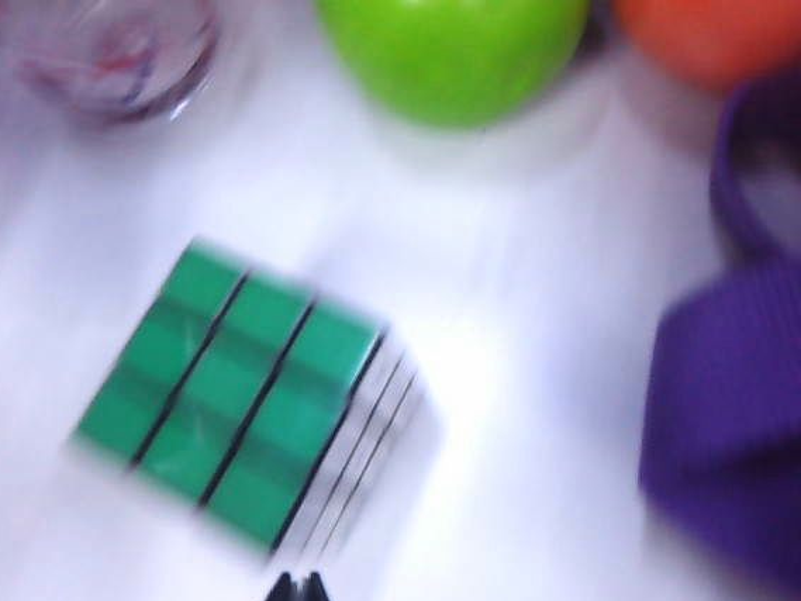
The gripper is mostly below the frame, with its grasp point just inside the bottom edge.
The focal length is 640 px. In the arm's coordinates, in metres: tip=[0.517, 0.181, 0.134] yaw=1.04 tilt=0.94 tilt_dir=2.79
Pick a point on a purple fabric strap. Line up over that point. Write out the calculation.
Purple fabric strap: at (721, 444)
Spot straight below the gripper: (405, 584)
Error right in the picture ~ 0.071 m
Error up in the picture ~ 0.028 m
Picture right, in the arm's axes = (cos(yaw), sin(yaw)) = (cos(1.04), sin(1.04)) = (0.506, 0.862)
Picture up, in the arm's axes = (-sin(yaw), cos(yaw)) = (-0.862, 0.506)
Move = error right * picture right + error up * picture up = 0.071 * (0.506, 0.862) + 0.028 * (-0.862, 0.506) = (0.012, 0.075) m
New position = tip + move = (0.517, 0.181) + (0.012, 0.075) = (0.529, 0.256) m
Length of the move = sqrt(0.012**2 + 0.075**2) = 0.076 m
Lined up to begin with (within 0.02 m)? 0.076 >= 0.02, so no
